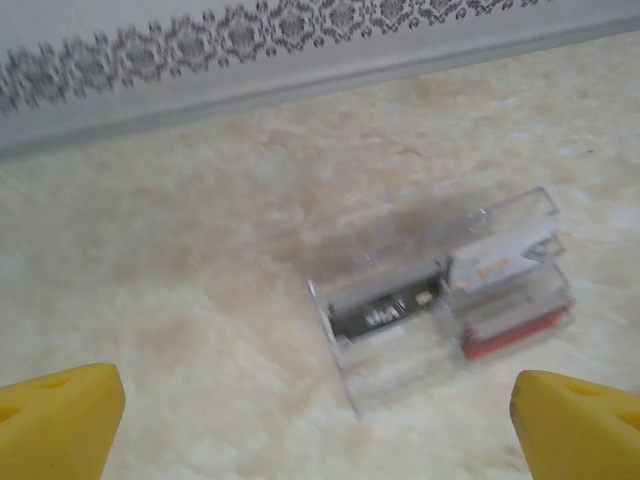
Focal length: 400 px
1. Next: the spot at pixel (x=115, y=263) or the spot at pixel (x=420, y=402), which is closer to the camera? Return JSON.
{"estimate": "spot at pixel (x=420, y=402)"}
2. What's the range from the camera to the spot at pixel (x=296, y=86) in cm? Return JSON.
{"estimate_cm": 51.0}
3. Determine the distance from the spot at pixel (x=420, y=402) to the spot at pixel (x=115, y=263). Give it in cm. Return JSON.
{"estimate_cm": 33.4}
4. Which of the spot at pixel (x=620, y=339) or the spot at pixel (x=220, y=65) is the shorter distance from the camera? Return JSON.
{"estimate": "spot at pixel (x=620, y=339)"}
